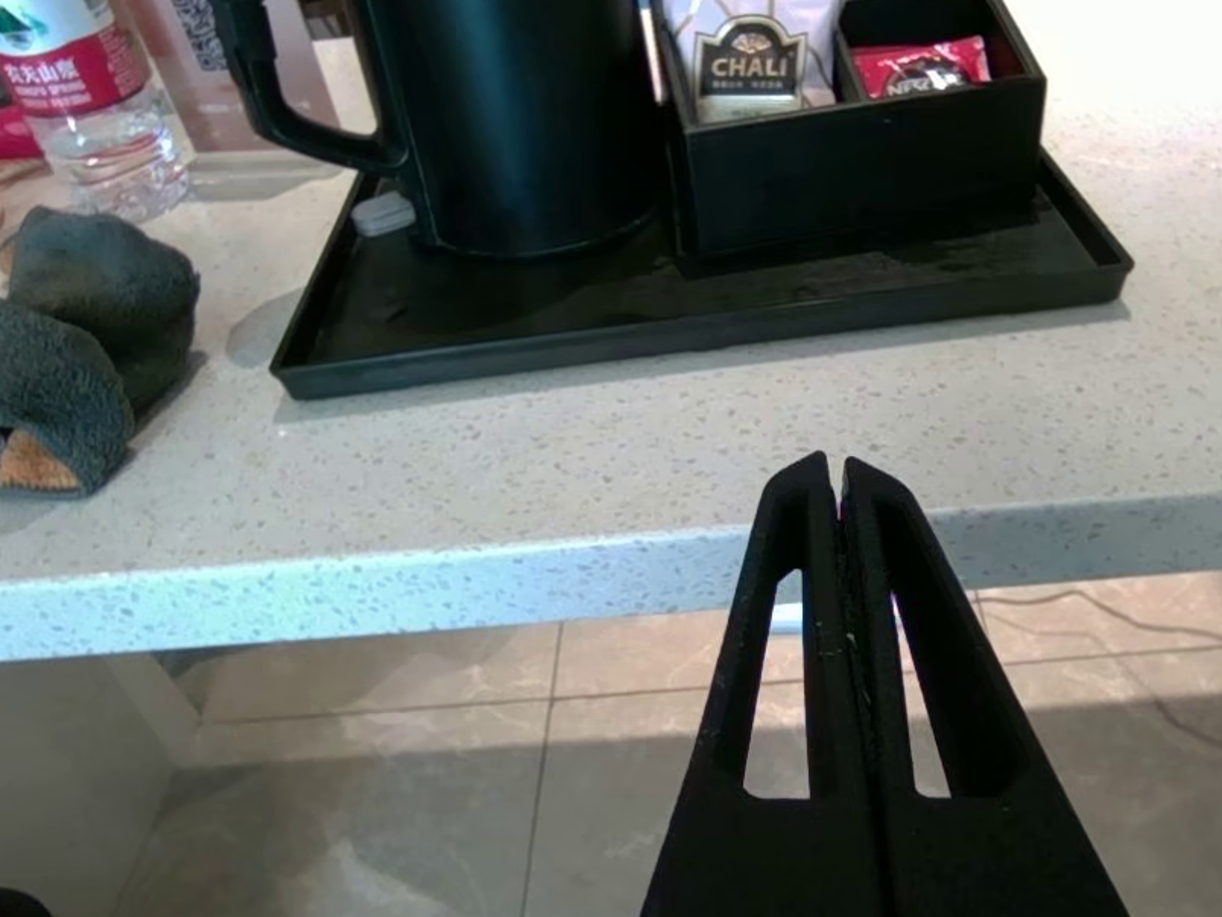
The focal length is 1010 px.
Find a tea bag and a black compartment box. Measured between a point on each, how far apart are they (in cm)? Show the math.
Tea bag: pixel (753, 34), depth ≈ 46.9 cm
Black compartment box: pixel (853, 168), depth ≈ 46.2 cm
Difference across the image ≈ 8.0 cm
Depth difference = 46.9 - 46.2 = 0.7 cm
Total distance = sqrt(difference across the image^2 + depth difference^2) = sqrt(8.0^2 + 0.7^2) = 8.0 cm
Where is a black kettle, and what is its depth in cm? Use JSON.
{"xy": [516, 140], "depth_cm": 44.1}
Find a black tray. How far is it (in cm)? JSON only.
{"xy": [408, 320], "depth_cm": 44.3}
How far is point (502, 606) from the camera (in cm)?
34.7
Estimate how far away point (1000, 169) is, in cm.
47.6
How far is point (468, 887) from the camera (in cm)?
122.9
